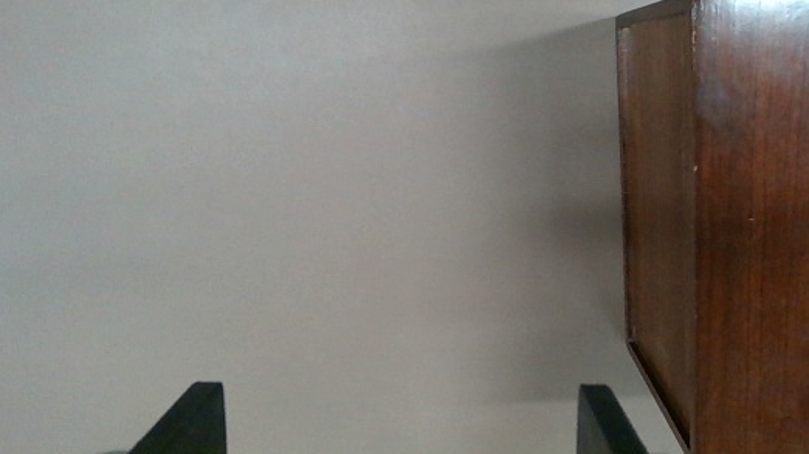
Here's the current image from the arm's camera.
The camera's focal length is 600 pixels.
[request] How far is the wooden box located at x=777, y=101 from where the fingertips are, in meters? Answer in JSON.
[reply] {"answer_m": 0.339}
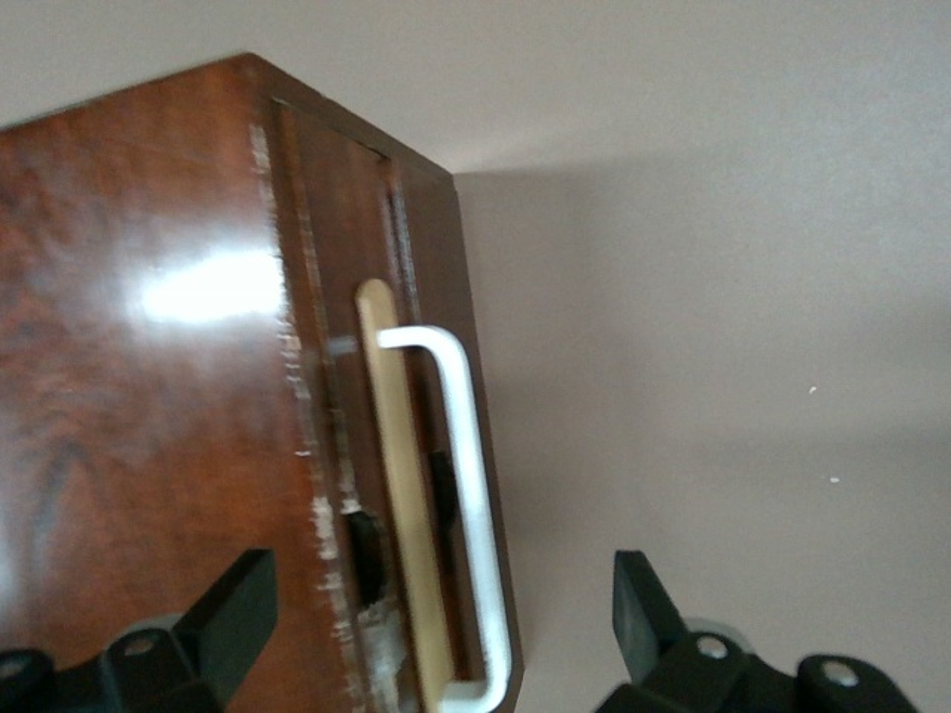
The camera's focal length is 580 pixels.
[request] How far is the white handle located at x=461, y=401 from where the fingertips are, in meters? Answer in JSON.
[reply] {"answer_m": 0.080}
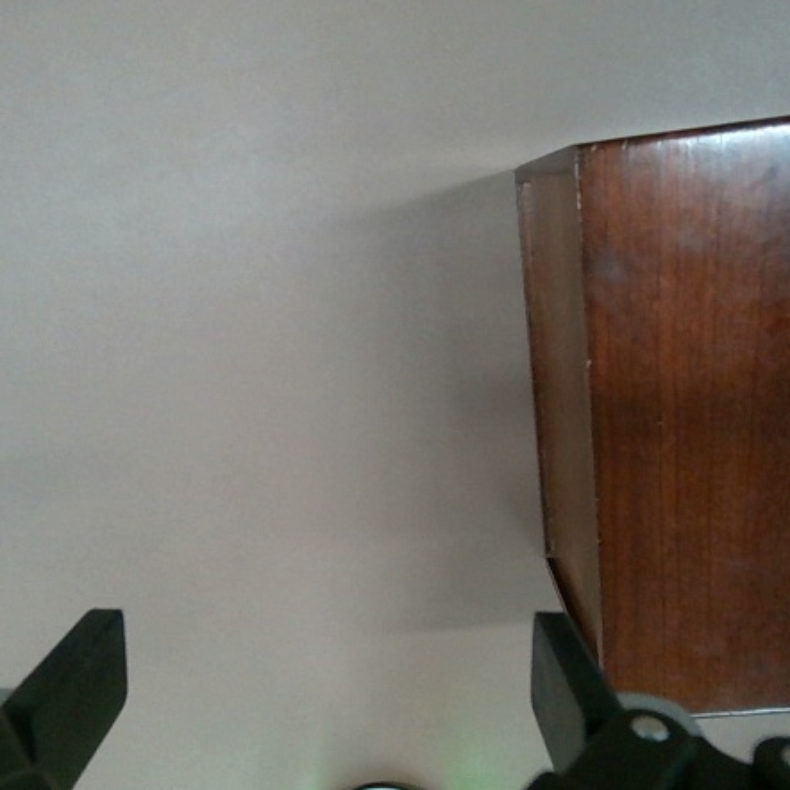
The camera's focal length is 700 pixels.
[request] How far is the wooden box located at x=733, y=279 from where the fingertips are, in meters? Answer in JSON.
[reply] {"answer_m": 0.301}
